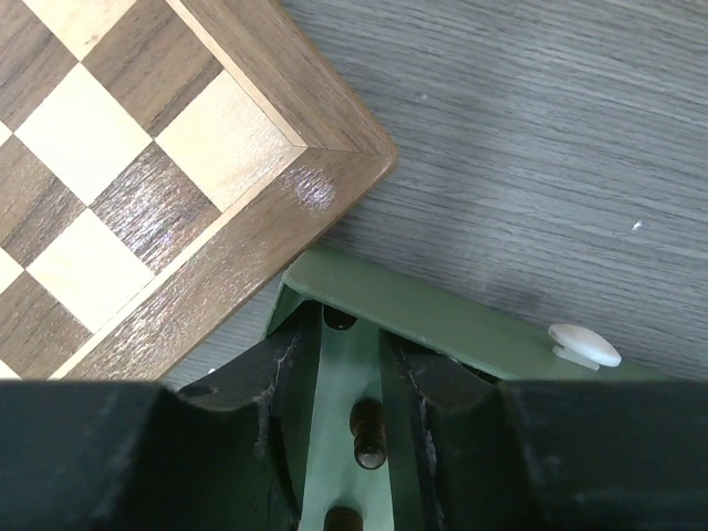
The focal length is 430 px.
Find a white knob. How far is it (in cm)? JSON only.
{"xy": [583, 347], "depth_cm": 13.3}
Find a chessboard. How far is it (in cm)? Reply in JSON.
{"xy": [185, 143], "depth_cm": 13.0}
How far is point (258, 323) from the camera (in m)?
0.17
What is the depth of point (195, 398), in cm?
7.0
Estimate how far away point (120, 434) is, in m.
0.03
